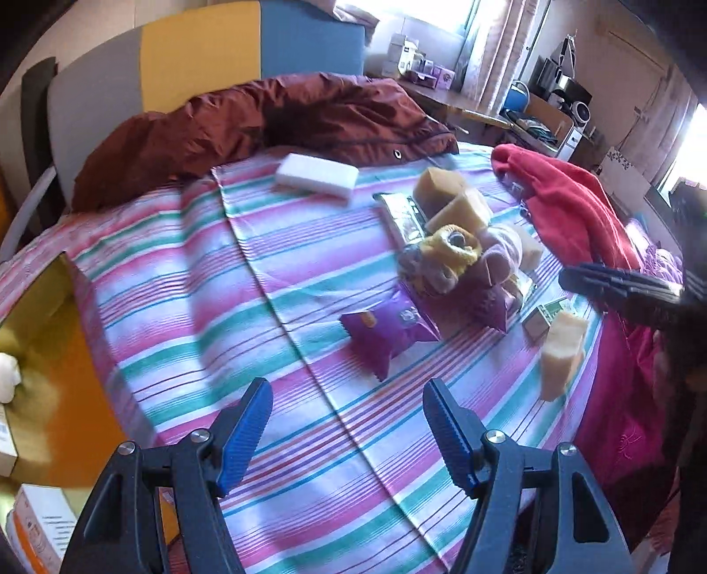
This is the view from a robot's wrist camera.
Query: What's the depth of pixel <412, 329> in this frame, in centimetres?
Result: 19.0 centimetres.
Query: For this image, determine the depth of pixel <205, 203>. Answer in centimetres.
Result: Maybe 26.7 centimetres.
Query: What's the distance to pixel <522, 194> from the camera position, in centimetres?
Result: The depth is 40.9 centimetres.
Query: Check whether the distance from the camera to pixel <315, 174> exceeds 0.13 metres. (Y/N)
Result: Y
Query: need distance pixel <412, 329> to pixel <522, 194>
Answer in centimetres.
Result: Looks like 43.2 centimetres.
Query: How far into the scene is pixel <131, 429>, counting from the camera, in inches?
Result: Close to 5.4 inches.
